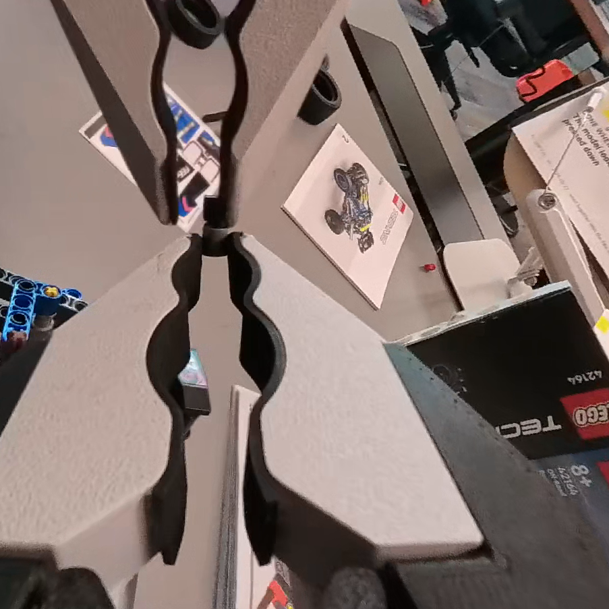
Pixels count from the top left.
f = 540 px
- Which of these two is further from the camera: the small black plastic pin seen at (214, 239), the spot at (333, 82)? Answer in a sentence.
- The spot at (333, 82) is farther.
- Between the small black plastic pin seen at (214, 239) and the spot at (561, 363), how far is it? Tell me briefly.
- Around 185mm.
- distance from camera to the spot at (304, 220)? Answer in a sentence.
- That's 380mm.
